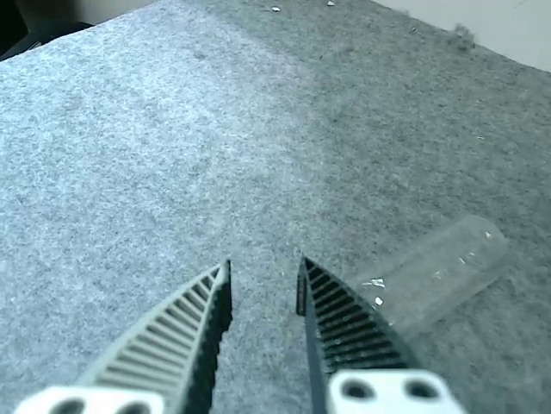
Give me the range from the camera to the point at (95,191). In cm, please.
I'd estimate 27.3 cm.
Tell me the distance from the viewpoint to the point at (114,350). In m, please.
The point at (114,350) sits about 0.090 m away.
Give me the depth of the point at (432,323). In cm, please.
The depth is 22.2 cm.
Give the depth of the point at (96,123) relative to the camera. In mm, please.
About 315 mm from the camera.
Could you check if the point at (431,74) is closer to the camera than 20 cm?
no
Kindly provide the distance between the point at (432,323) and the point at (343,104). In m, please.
About 0.199 m, straight-line.
